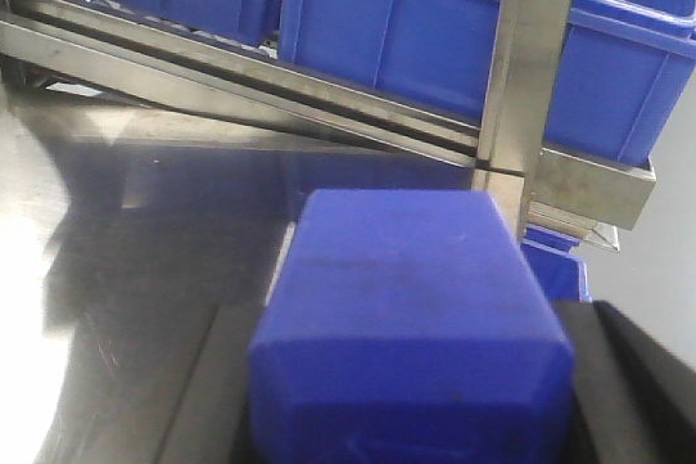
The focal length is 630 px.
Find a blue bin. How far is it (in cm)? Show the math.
Position in the image: (410, 354)
Opposite edges: (252, 346), (569, 346)
Span in the image = 569 - 252 = 317 px
True span ≈ 3.9 cm
Depth = focal length * true span / span in the image = 630 * 3.9 / 317 = 7.8 cm
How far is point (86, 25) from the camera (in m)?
0.733
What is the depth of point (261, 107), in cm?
69.9
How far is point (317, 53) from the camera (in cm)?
72.3
